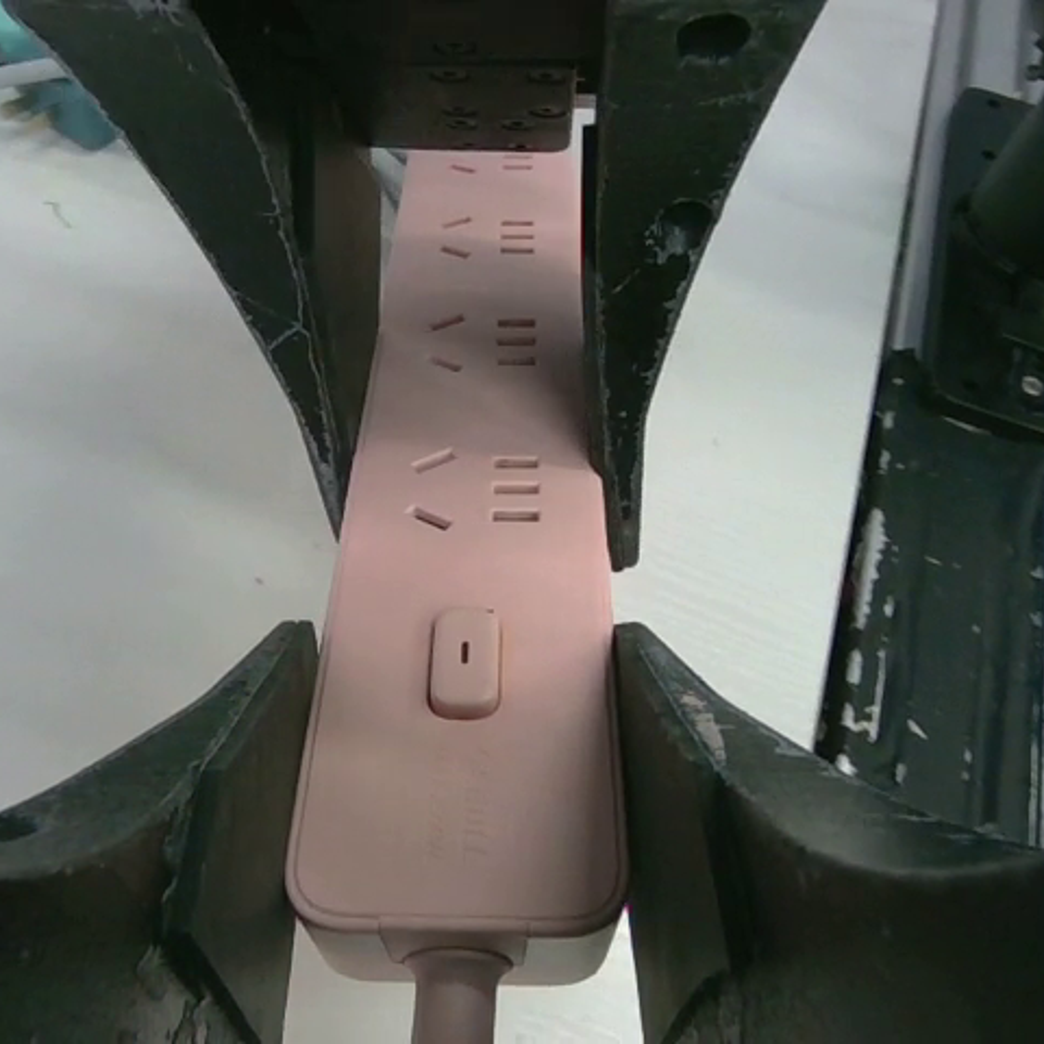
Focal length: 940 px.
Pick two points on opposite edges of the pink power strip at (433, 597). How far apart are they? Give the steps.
Real span ≈ 4.2 cm
Opposite edges: (331, 597), (610, 597)
Span in the image = 610 - 331 = 279 px
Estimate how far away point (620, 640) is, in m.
0.133
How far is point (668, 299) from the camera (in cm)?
13.4
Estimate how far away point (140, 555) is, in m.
0.283
